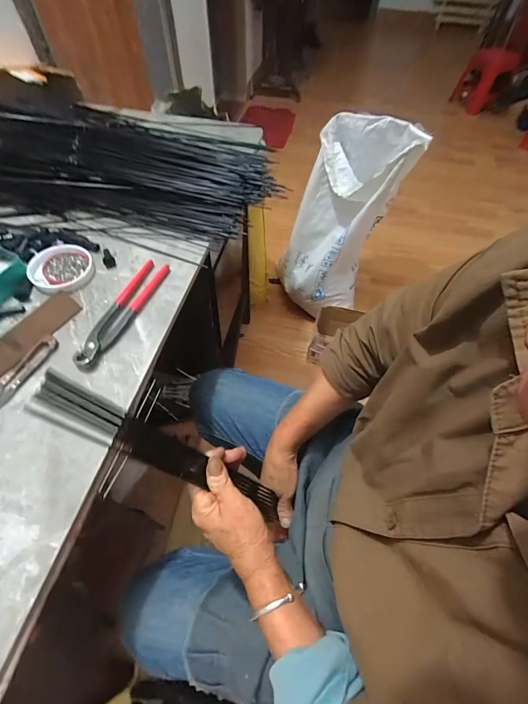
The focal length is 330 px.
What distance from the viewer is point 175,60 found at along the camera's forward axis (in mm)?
1825

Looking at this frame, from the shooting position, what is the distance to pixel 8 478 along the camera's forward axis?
346mm

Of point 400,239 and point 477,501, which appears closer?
point 477,501

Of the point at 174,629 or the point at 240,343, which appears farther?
the point at 240,343

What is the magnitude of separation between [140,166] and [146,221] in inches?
4.44

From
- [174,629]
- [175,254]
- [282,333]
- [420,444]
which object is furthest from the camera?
[282,333]

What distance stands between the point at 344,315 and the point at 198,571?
107.7 centimetres

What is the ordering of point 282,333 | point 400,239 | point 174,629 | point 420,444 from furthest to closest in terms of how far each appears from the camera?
point 400,239 → point 282,333 → point 174,629 → point 420,444

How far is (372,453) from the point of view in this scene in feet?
0.99

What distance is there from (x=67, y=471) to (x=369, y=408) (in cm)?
33.0

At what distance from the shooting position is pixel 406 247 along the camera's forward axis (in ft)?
6.33

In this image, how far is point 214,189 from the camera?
1.910 ft

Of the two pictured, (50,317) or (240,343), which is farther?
(240,343)

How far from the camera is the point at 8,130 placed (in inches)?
24.78

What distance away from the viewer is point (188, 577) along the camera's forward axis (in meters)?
0.46

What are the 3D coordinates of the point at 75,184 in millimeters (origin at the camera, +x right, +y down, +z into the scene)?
(-332, -294, 574)

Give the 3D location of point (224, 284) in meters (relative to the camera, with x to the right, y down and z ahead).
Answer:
(-0.171, -0.290, 1.404)

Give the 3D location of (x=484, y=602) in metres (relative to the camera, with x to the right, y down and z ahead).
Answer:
(0.121, 0.138, 0.180)

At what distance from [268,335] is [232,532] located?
1144 mm

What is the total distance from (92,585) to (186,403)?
0.57 meters

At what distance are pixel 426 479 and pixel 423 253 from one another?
203.4cm

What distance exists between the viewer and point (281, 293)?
59.26 inches

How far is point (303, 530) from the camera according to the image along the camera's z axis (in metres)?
0.45
